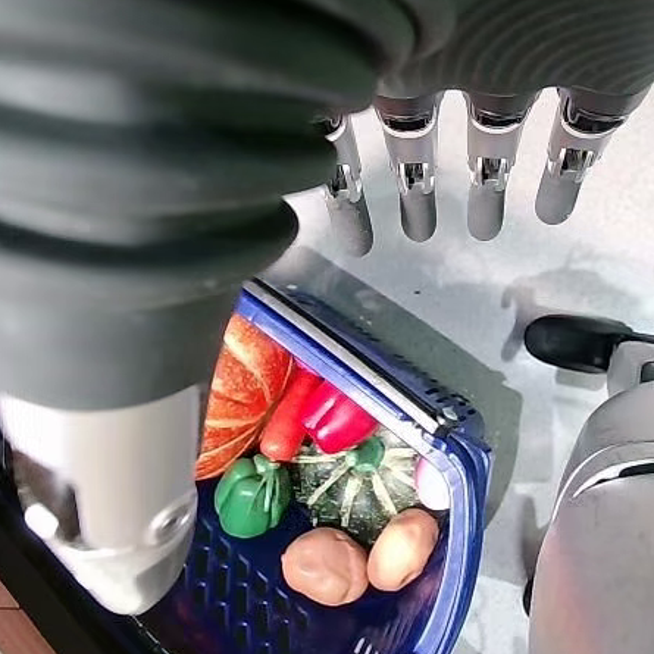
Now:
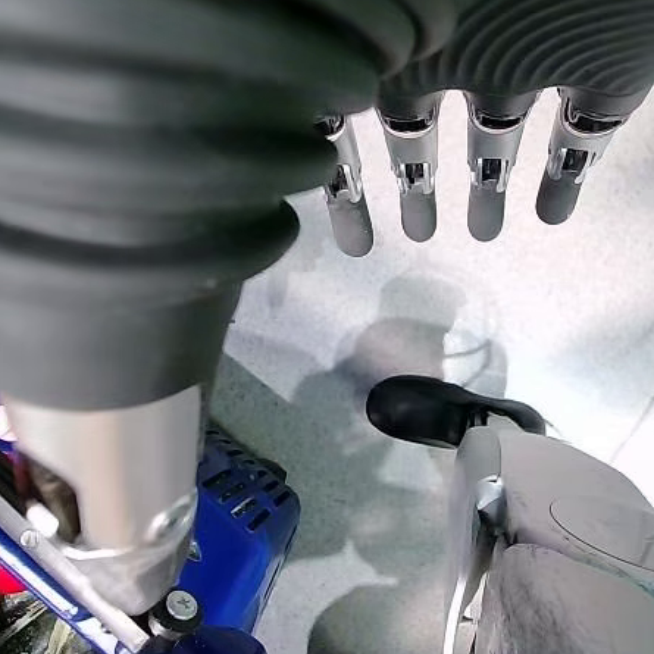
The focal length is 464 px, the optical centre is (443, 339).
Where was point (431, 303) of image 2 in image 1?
[569, 258]
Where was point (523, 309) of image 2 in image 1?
out of view
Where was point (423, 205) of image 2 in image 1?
on the gripper
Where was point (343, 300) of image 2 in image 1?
[495, 265]
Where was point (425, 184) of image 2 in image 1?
on the gripper
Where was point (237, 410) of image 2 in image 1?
[425, 359]
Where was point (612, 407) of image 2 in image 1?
out of view
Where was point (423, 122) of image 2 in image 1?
on the gripper
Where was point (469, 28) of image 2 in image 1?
on the gripper
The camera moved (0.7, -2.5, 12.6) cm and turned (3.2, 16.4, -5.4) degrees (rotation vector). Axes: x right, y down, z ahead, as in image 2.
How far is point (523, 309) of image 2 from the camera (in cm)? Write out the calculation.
In image 1: out of view, so can't triangulate
Depth by eye ≈ 54.0 cm
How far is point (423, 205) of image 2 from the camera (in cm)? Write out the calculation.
In image 1: it moves with the camera, so can't triangulate
Depth by eye ≈ 17.0 cm
